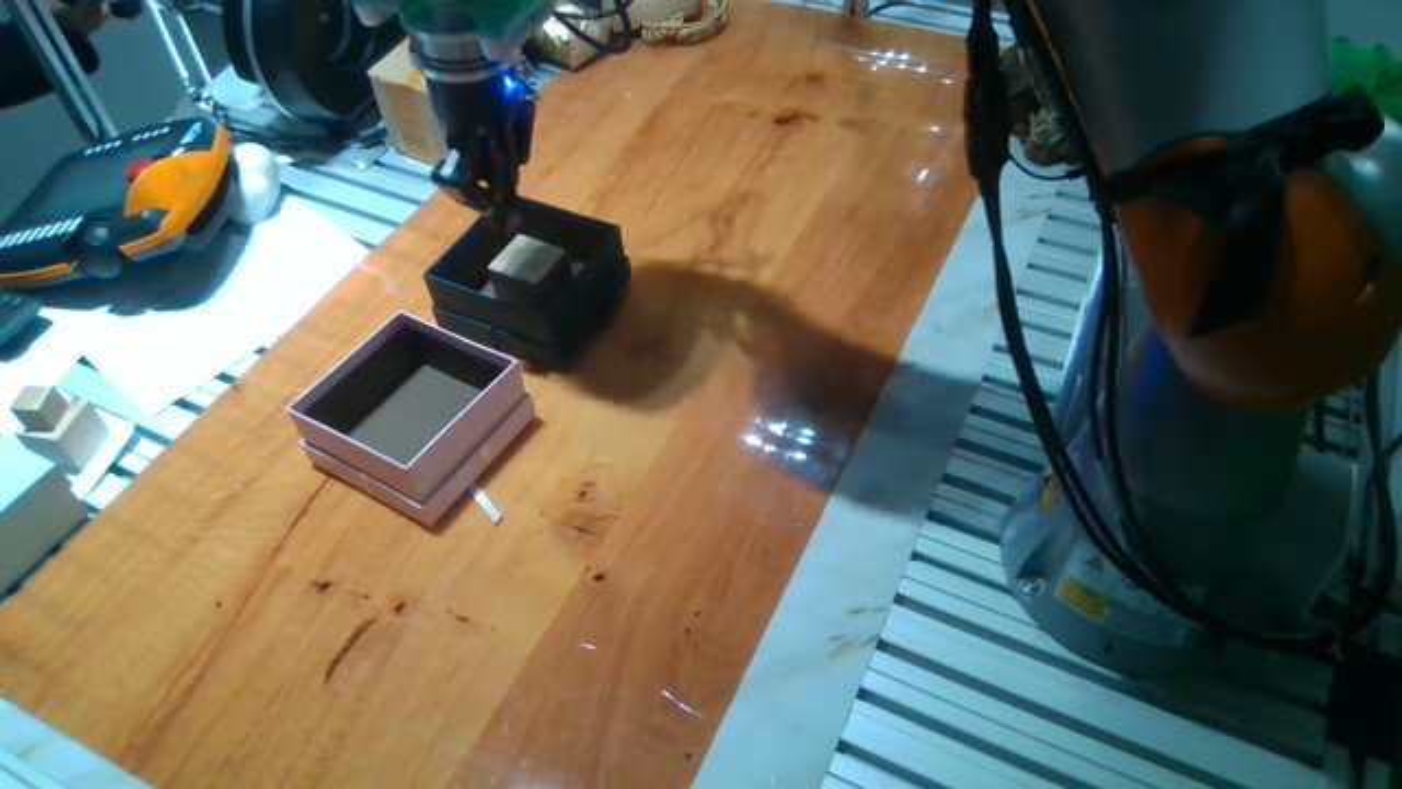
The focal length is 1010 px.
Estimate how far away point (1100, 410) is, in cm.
70.0
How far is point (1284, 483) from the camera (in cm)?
64.9
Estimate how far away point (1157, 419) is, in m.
0.669
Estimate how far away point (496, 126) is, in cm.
87.8
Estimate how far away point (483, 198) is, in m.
0.906
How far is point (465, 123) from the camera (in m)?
0.834
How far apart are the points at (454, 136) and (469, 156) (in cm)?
2.1
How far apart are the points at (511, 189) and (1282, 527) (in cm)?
68.7
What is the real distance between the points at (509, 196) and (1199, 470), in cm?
63.4
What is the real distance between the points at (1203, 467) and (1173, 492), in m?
0.024
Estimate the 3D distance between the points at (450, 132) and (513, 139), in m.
0.070
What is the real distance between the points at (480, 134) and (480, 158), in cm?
2.2
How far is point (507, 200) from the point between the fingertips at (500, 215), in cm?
1.7
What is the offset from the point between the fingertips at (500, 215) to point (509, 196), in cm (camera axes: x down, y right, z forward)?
-1.8, 0.9, -0.3
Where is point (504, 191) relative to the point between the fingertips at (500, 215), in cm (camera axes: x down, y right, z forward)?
-2.2, 0.5, -0.5
